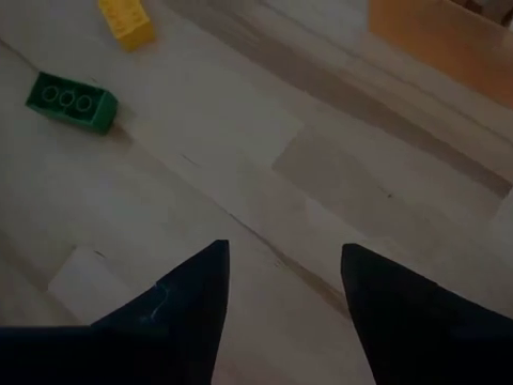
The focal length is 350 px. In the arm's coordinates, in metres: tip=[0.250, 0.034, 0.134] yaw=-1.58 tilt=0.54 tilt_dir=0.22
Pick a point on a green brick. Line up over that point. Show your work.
Green brick: pixel (72, 104)
Where the gripper would land: (298, 253)
Gap right in the image ~ -0.174 m
Gap up in the image ~ 0.114 m
Image right, in the arm's axes = (cos(yaw), sin(yaw)) = (cos(-1.58), sin(-1.58)) = (-0.009, -1.000)
Image up, in the arm's axes = (-sin(yaw), cos(yaw)) = (1.000, -0.009)
Move = gap right * image right + gap up * image up = -0.174 * (-0.009, -1.000) + 0.114 * (1.000, -0.009) = (0.116, 0.173) m
Goal = tip + move = (0.250, 0.034) + (0.116, 0.173) = (0.366, 0.207) m
Distance to move = sqrt(0.116**2 + 0.173**2) = 0.208 m
Lined up before the move (within 0.02 m)? 0.208 >= 0.02, so no
